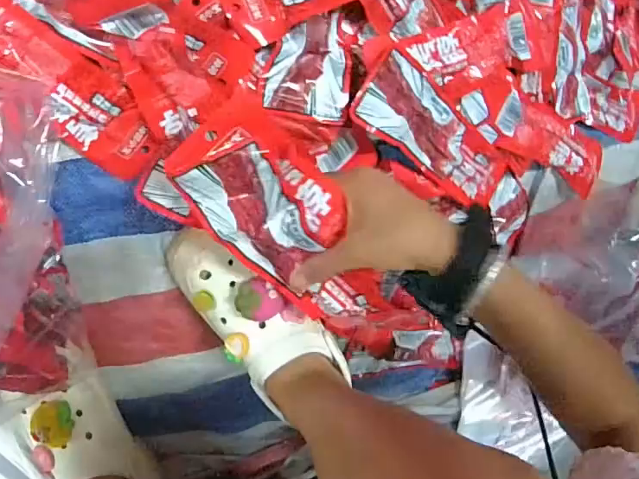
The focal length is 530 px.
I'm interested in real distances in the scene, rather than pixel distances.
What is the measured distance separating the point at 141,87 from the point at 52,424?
0.29 metres

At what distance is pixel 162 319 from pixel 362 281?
0.695 feet

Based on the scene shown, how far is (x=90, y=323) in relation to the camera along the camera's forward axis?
479 mm

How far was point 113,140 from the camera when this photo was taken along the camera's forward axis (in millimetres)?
422

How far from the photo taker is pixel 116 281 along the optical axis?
476 millimetres

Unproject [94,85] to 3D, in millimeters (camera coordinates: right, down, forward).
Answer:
(-178, -128, 393)

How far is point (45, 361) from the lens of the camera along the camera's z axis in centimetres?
36.6

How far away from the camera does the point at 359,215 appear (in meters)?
0.36

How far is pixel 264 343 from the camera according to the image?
1.486 feet

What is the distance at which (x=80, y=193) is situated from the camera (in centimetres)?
43.9

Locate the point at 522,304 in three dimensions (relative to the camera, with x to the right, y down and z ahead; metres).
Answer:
(0.135, 0.041, 0.329)

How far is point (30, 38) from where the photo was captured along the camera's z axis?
13.61 inches

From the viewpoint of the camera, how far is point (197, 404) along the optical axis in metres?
0.55

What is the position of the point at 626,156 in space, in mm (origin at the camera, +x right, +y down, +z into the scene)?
(489, -122, 724)
